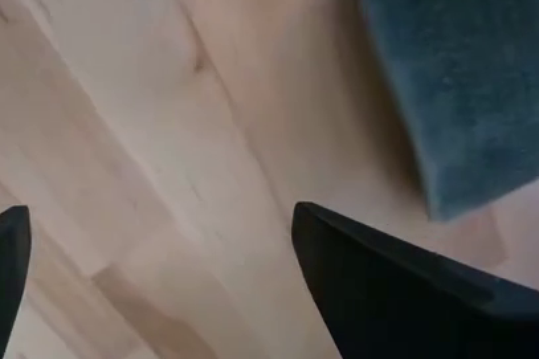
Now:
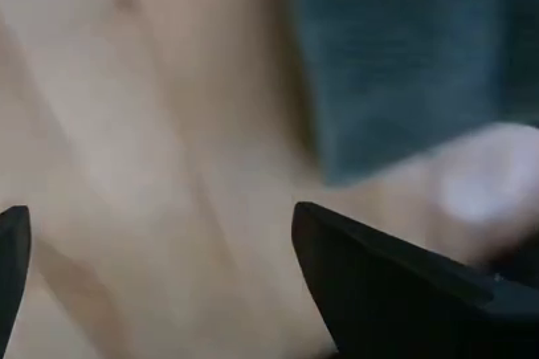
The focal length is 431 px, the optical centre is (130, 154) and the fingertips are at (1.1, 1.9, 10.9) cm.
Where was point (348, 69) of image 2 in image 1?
[446, 102]
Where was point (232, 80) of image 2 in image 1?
[316, 123]
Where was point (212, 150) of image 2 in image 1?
[303, 193]
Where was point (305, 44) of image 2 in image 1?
[395, 82]
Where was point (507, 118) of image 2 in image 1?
out of view
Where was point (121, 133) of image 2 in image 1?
[206, 183]
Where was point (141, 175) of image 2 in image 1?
[230, 223]
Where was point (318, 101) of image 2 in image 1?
[416, 138]
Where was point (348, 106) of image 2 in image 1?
[450, 140]
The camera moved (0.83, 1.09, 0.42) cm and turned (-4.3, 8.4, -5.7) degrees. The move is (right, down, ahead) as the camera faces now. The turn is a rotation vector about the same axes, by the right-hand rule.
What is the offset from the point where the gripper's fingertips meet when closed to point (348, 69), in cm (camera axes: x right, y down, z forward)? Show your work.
Match in image 1: (446, 102)
Lens distortion: small
With the camera's turn undone = (446, 102) rotated by (4.3, -8.4, 5.7) degrees = (365, 101)
Disparity in y = 101 - 69 = 32 px
Pixels from centre = 101 - 154 = -53 px
Depth = (focal length · move down - pixels from centre · move ahead) / disparity = (431 · 1.09 - (-53) · 0.42) / 32 = (469.79 - (-22.26)) / 32 = 492.05 / 32 = 15.4 cm
Right of the camera = (x - centre x) · depth / focal length = (348 - 130) · 15.4 / 431 = 7.8 cm
Down from the camera = (y - centre y) · depth / focal length = (69 - 154) · 15.4 / 431 = -3.0 cm
Offset = (right, down, depth) - fingertips = (7.8, -3.0, 15.4) - (1.1, 1.9, 10.9) = (6.7, -4.9, 4.5) cm
Between the fingers? no
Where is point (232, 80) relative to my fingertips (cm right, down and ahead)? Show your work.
Match in image 1: (316, 123)
Lens distortion: small
With the camera's turn undone = (316, 123) rotated by (4.3, -8.4, 5.7) degrees = (250, 107)
Disparity in y = 107 - 80 = 27 px
Pixels from centre = 107 - 154 = -47 px
Depth = (focal length · move down - pixels from centre · move ahead) / disparity = (431 · 1.09 - (-47) · 0.42) / 27 = (469.79 - (-19.74)) / 27 = 489.53 / 27 = 18.1 cm
Right of the camera = (x - centre x) · depth / focal length = (232 - 130) · 18.1 / 431 = 4.3 cm
Down from the camera = (y - centre y) · depth / focal length = (80 - 154) · 18.1 / 431 = -3.1 cm
Offset = (right, down, depth) - fingertips = (4.3, -3.1, 18.1) - (1.1, 1.9, 10.9) = (3.2, -5.0, 7.2) cm
Between the fingers? no
